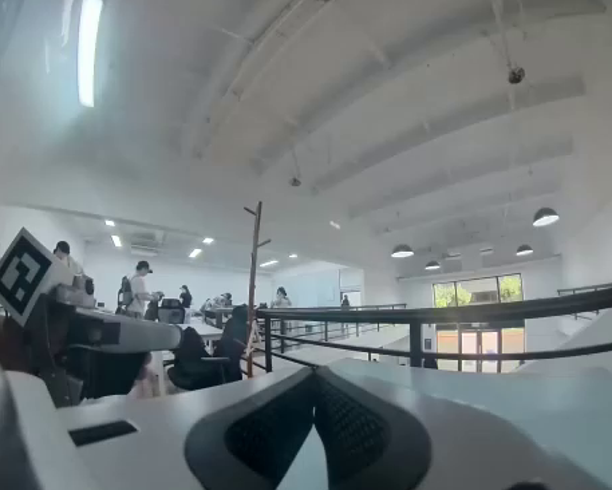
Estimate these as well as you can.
* **camera range gap pixel (293,200) over pixel (405,105) (m):** 2.05
* **point-to-point distance pixel (180,155)–pixel (306,90) (m):** 2.32
* **true distance pixel (293,200) to pixel (405,105) (m):** 2.92
